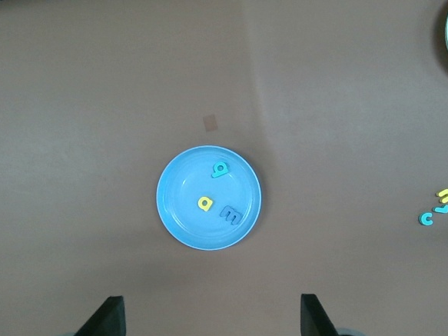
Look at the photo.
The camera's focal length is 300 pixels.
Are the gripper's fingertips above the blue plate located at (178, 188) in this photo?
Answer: no
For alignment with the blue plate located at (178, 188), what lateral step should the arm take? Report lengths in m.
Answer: left 0.095 meters
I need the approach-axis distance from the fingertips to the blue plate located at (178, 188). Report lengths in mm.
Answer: roughly 412 millimeters
